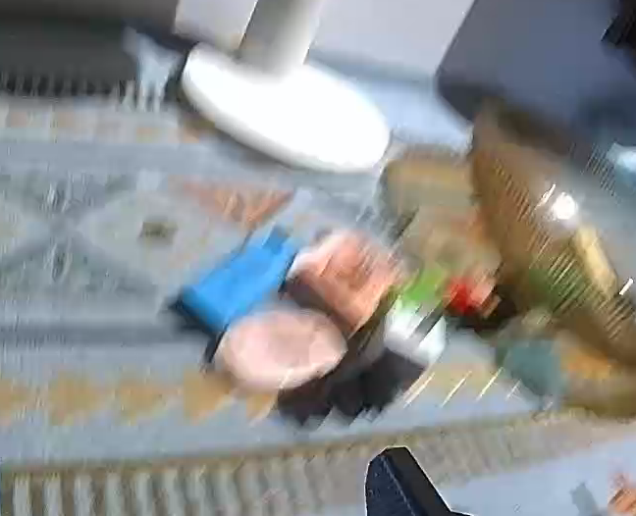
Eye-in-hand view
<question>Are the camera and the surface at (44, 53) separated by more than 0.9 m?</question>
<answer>Nope</answer>
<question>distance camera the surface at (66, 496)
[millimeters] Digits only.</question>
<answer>173</answer>
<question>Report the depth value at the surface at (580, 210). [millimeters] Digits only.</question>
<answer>539</answer>
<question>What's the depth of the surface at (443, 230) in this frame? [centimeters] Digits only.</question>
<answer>41.2</answer>
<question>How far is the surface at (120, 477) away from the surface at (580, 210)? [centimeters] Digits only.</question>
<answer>49.0</answer>
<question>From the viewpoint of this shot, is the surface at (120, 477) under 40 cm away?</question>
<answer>Yep</answer>
